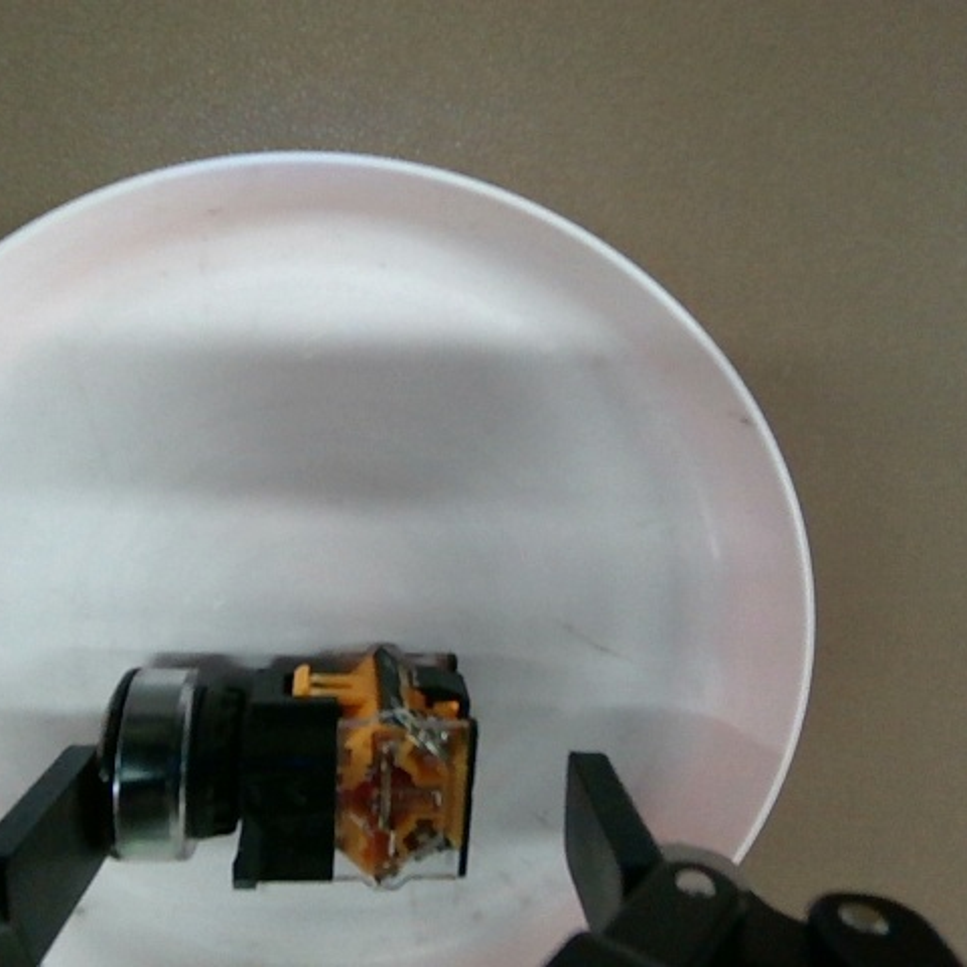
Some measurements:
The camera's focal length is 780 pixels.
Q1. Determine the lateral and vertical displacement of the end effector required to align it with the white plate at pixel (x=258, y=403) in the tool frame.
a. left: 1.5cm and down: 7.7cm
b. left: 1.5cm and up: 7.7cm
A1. b. left: 1.5cm and up: 7.7cm

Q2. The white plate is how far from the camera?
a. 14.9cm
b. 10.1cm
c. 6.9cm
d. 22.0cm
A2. a. 14.9cm

